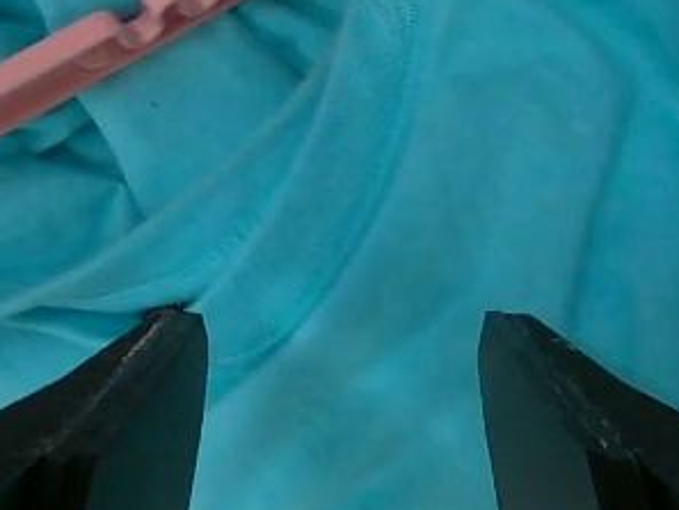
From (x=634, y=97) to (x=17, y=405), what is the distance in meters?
0.131

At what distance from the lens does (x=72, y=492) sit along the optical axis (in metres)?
0.084

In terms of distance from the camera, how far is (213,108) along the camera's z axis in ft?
0.595

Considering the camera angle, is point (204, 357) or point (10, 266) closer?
point (204, 357)

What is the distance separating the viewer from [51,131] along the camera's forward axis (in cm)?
19.2

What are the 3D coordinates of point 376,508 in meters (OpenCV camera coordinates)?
(0.008, 0.054, 0.195)

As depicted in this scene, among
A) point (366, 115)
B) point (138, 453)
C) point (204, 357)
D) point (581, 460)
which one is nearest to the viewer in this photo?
point (581, 460)

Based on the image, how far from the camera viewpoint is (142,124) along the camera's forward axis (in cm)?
18.1

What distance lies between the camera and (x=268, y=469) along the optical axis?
0.198 metres

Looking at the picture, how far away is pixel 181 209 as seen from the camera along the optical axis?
180mm

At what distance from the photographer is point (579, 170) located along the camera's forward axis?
0.172 metres

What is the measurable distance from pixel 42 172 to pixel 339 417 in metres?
0.083

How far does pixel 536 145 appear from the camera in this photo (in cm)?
17.4

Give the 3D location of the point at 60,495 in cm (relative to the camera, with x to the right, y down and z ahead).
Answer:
(-2.5, 2.1, 8.2)

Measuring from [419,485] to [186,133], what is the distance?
86 millimetres

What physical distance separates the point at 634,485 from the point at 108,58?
0.141 meters

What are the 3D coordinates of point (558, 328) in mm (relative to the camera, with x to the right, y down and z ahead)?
(41, 14, 169)

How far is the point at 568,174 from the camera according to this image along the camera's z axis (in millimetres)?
172

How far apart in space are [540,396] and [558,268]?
6.7 cm

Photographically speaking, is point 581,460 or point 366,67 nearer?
point 581,460

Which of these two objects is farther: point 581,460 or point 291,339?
point 291,339

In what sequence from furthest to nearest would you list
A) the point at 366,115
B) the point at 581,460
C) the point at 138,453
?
the point at 366,115
the point at 138,453
the point at 581,460
